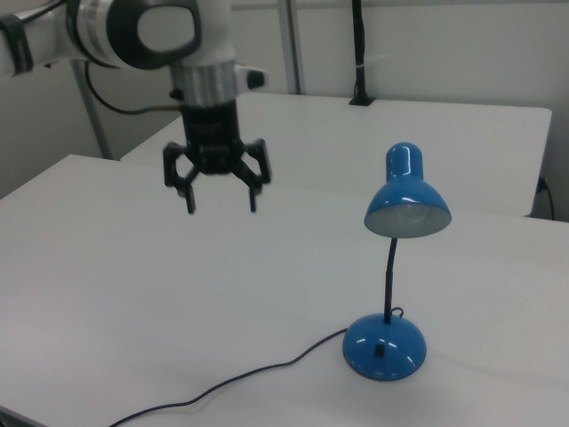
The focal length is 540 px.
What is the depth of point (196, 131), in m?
0.708
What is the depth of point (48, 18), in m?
0.631
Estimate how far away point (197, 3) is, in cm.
62.9
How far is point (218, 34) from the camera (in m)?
0.659
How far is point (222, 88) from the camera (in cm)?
68.3
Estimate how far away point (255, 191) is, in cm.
77.2
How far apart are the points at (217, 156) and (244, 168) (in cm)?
4.3
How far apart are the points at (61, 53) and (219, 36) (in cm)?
19.1
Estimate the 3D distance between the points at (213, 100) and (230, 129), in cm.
5.0
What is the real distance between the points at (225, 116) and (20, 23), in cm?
25.7
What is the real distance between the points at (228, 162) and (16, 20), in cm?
30.0
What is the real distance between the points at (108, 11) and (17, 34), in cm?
11.8
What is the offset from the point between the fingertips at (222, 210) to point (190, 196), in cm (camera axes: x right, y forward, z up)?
-4.5, -1.2, 2.1
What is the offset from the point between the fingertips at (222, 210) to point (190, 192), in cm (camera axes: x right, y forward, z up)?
-4.5, -1.1, 2.6
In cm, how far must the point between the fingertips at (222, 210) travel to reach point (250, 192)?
5.7
